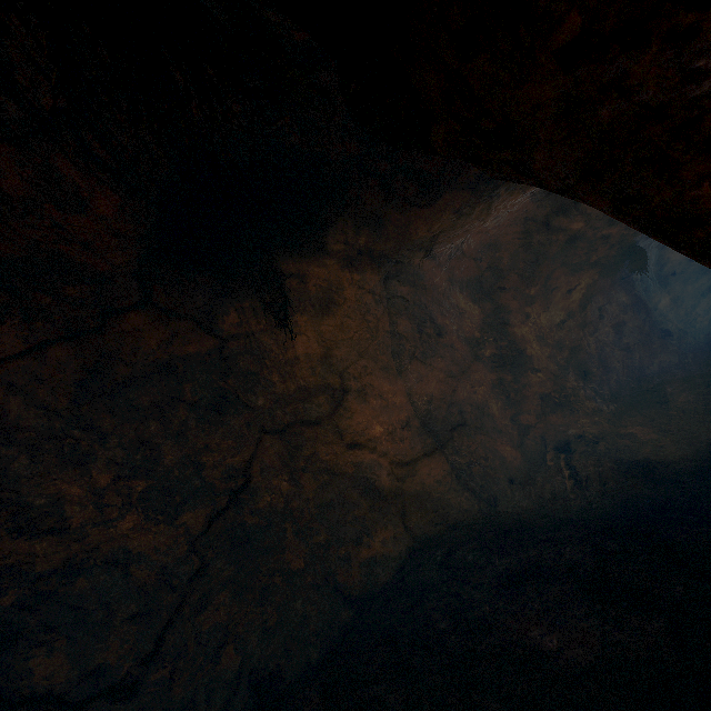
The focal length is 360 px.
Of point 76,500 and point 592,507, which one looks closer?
point 76,500

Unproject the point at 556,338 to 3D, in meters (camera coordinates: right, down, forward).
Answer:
(5.70, -0.49, 10.11)

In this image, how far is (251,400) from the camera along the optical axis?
205 inches

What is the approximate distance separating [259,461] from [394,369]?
3164mm

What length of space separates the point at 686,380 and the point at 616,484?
6.63 metres

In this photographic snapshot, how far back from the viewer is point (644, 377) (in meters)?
11.4

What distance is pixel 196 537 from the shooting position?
14.5 feet

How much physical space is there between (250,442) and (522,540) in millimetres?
3671

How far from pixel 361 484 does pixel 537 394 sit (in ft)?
16.9

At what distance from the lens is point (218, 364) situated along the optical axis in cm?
508

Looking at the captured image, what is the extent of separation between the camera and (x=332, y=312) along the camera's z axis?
6008mm

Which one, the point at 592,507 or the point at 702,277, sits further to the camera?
the point at 702,277

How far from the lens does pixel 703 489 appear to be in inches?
165

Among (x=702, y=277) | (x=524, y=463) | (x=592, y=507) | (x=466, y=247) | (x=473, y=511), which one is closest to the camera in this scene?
(x=592, y=507)

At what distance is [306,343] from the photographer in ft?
19.1

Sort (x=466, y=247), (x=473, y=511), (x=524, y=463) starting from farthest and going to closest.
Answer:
(x=466, y=247), (x=524, y=463), (x=473, y=511)

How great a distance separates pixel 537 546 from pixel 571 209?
706 cm

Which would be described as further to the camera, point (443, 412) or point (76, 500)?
point (443, 412)

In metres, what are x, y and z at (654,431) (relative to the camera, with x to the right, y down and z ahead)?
(5.61, 1.42, 6.66)

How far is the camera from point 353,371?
6.12 metres

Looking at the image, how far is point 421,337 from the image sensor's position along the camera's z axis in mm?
7328

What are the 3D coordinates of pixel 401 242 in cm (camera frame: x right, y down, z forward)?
(73, -178, 560)

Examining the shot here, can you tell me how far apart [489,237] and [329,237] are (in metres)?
4.26
